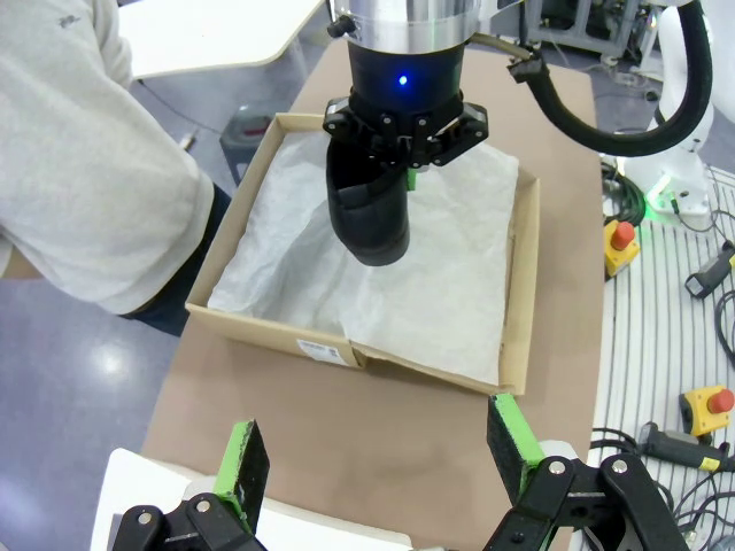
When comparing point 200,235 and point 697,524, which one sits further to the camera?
point 200,235

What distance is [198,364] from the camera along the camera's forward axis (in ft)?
1.877

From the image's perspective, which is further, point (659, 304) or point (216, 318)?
point (659, 304)

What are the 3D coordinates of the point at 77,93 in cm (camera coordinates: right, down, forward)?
(-40.5, -27.7, 41.1)

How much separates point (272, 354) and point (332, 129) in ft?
1.193

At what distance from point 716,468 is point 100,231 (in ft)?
3.450

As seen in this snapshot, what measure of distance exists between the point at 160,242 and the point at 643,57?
2.738 metres

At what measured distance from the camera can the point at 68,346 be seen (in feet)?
5.430

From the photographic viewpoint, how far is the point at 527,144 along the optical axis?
0.672m

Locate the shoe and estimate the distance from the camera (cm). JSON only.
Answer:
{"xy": [368, 219], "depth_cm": 32.5}

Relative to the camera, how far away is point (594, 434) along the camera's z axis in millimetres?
573

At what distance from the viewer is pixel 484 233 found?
0.554 meters

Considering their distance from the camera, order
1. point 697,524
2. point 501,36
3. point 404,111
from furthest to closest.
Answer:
point 501,36 → point 697,524 → point 404,111

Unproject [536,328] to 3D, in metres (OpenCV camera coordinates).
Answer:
(0.227, 0.044, 0.554)

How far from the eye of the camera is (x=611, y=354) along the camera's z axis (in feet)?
2.026

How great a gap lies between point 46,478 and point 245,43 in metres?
2.023

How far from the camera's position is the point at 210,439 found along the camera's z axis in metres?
0.529

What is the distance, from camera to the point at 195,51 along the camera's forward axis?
86.9 cm
